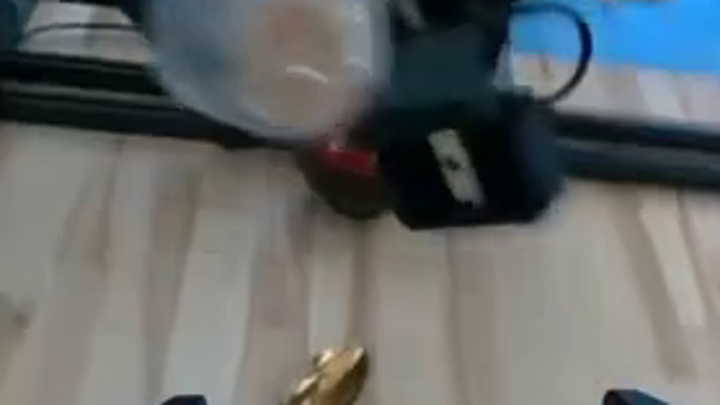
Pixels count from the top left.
Prompt: i need the depth for the point at (538, 287)
A. 45.4 in
B. 24.0 in
Response: B

Prompt: Tell me the distance between the camera and the point at (478, 370).
A. 7.2 in
B. 21.3 in
C. 12.4 in
Response: B

Prompt: In the actual world, the point at (83, 241) is how far from the point at (522, 192)?
A. 27.4 in
B. 47.3 in
C. 15.9 in
Response: C

